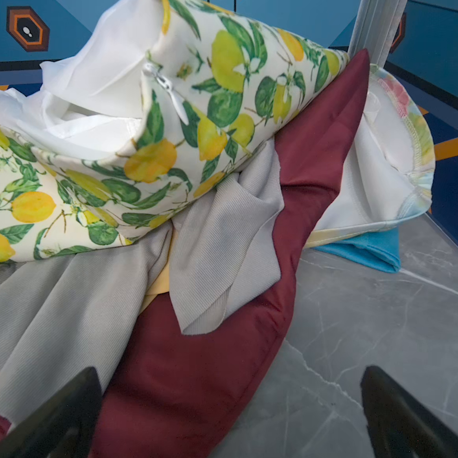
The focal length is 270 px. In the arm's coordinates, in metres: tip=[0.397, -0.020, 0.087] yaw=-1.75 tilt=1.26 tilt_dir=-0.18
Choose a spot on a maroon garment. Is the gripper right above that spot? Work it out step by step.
Maroon garment: pixel (185, 382)
Going straight down, the gripper lands at: (227, 423)
Gap right in the picture ≈ -0.025 m
Gap up in the picture ≈ 0.018 m
Picture right, in the arm's axes = (cos(yaw), sin(yaw)) = (cos(-1.75), sin(-1.75)) = (-0.178, -0.984)
Picture up, in the arm's axes = (-sin(yaw), cos(yaw)) = (0.984, -0.178)
Move = gap right · picture right + gap up · picture up = -0.025 · (-0.178, -0.984) + 0.018 · (0.984, -0.178) = (0.022, 0.021) m
Goal = tip + move = (0.397, -0.020) + (0.022, 0.021) = (0.419, 0.001) m
Length of the move = √(0.022² + 0.021²) = 0.030 m
Lined up (within 0.02 m)? 0.030 ≥ 0.02, so no
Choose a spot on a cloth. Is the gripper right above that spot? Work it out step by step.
Cloth: pixel (371, 249)
Going straight down, the gripper lands at: (227, 423)
Gap right in the picture ≈ 0.118 m
Gap up in the picture ≈ 0.109 m
Picture right, in the arm's axes = (cos(yaw), sin(yaw)) = (cos(-1.75), sin(-1.75)) = (-0.178, -0.984)
Picture up, in the arm's axes = (-sin(yaw), cos(yaw)) = (0.984, -0.178)
Move = gap right · picture right + gap up · picture up = 0.118 · (-0.178, -0.984) + 0.109 · (0.984, -0.178) = (0.086, -0.136) m
Goal = tip + move = (0.397, -0.020) + (0.086, -0.136) = (0.483, -0.156) m
Length of the move = √(0.086² + (-0.136)²) = 0.161 m
Lined up (within 0.02 m)? 0.161 ≥ 0.02, so no
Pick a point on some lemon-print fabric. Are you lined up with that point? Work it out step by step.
Lemon-print fabric: pixel (232, 74)
Going straight down, the gripper lands at: (227, 423)
Gap right in the picture ≈ 0.003 m
Gap up in the picture ≈ 0.109 m
Picture right, in the arm's axes = (cos(yaw), sin(yaw)) = (cos(-1.75), sin(-1.75)) = (-0.178, -0.984)
Picture up, in the arm's axes = (-sin(yaw), cos(yaw)) = (0.984, -0.178)
Move = gap right · picture right + gap up · picture up = 0.003 · (-0.178, -0.984) + 0.109 · (0.984, -0.178) = (0.107, -0.022) m
Goal = tip + move = (0.397, -0.020) + (0.107, -0.022) = (0.504, -0.042) m
Length of the move = √(0.107² + (-0.022)²) = 0.109 m
Lined up (within 0.02 m)? 0.109 ≥ 0.02, so no
